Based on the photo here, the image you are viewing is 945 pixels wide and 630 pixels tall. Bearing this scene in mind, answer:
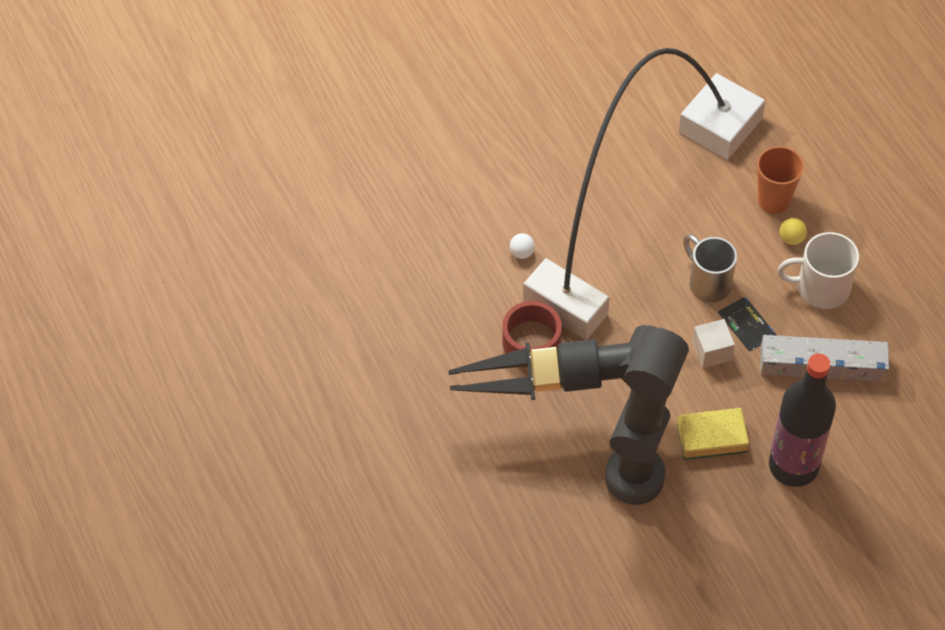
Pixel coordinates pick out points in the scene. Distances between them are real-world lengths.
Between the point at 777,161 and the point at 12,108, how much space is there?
1.272 m

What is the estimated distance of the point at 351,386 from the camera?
10.445ft

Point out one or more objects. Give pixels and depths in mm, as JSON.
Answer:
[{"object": "ball", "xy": [522, 246], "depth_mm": 3270}]

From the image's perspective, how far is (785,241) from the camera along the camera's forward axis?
10.797 ft

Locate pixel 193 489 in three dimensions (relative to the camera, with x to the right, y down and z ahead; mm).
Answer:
(-416, 261, 3096)

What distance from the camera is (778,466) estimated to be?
10.025 feet

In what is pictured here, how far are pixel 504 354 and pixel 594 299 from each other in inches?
8.24

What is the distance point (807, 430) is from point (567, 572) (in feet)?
1.328

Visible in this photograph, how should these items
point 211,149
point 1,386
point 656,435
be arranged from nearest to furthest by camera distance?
point 656,435 → point 1,386 → point 211,149

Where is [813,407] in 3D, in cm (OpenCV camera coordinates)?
(47.8, 13.0, 290.2)

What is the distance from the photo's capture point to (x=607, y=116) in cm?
311.7

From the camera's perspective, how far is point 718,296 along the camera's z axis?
3.241 metres

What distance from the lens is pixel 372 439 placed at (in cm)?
313.5

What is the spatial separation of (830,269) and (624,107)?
1.487 ft

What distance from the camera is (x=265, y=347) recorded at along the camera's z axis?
3223 millimetres

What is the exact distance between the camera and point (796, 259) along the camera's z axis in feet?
10.485

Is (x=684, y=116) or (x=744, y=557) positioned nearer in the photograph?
(x=744, y=557)
